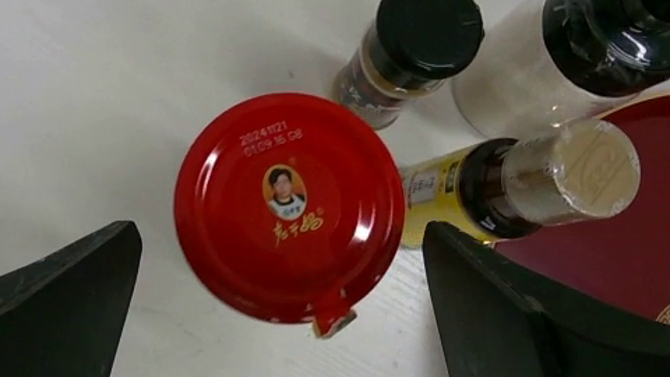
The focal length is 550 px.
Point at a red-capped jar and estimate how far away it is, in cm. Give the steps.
Location: (289, 190)
Endpoints: (193, 144), (384, 272)
Apparent span = √((384 - 193)² + (272 - 144)²) = 230 px
True span ≈ 6.5 cm
Distance = focal length × true span / apparent span = 550 × 6.5 / 230 = 15.5 cm
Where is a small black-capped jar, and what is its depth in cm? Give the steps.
Location: (423, 37)
Endpoints: (368, 28), (451, 76)
Apparent span = √((451 - 368)² + (76 - 28)²) = 96 px
True span ≈ 3.6 cm
Distance = focal length × true span / apparent span = 550 × 3.6 / 96 = 20.6 cm
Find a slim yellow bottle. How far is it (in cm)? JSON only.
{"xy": [500, 187], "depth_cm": 17.5}
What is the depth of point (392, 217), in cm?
15.7
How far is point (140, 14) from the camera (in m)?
0.293
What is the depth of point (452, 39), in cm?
20.0
